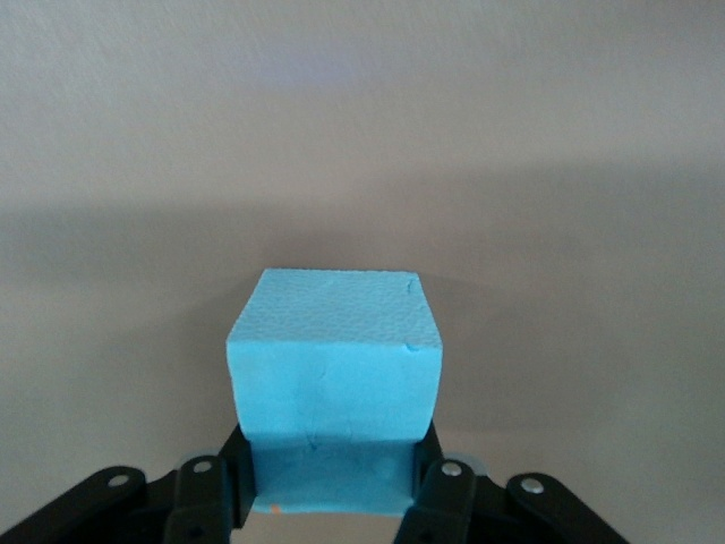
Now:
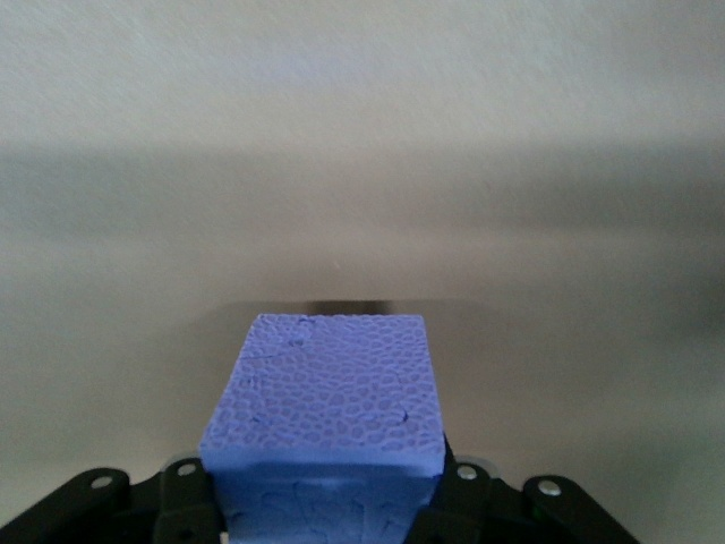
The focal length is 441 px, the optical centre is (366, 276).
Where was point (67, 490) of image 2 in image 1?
on the gripper
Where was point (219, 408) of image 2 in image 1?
moved
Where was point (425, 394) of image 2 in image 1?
moved
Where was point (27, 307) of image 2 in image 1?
out of view
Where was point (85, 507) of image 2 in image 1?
on the gripper
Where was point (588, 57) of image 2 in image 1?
out of view
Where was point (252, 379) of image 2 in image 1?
moved
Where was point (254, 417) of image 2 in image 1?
moved
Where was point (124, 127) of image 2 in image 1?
out of view
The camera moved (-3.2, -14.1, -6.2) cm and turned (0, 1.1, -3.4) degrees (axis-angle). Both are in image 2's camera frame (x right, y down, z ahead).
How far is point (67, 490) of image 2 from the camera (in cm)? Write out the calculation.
In image 1: it moves with the camera, so can't triangulate
Depth: about 10.3 cm
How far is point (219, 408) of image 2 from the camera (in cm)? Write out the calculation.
In image 1: it moved, so can't triangulate
Depth: about 11.2 cm
